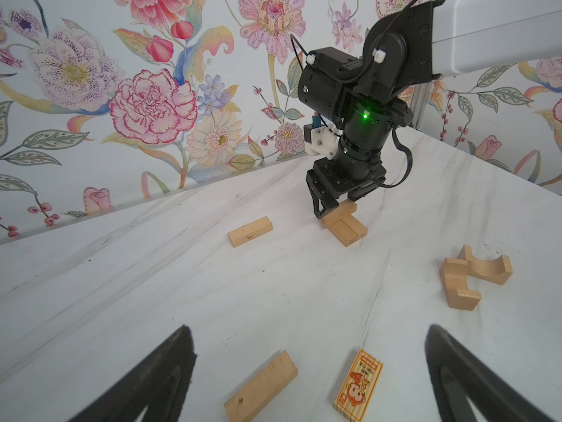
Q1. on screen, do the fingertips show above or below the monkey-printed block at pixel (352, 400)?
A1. Above

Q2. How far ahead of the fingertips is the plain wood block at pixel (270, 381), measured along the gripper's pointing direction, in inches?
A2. 3.3 in

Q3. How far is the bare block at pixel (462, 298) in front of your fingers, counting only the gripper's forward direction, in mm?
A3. 159 mm

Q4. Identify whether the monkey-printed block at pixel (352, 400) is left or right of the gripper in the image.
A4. Right

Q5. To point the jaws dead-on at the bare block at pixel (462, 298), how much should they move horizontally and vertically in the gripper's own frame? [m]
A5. Right: 0.200 m / down: 0.150 m

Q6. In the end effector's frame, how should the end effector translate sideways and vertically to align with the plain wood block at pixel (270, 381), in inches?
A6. Left: 1.6 in / down: 7.1 in

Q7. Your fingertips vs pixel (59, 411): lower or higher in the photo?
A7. Higher

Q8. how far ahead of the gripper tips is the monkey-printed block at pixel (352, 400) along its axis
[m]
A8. 0.068 m

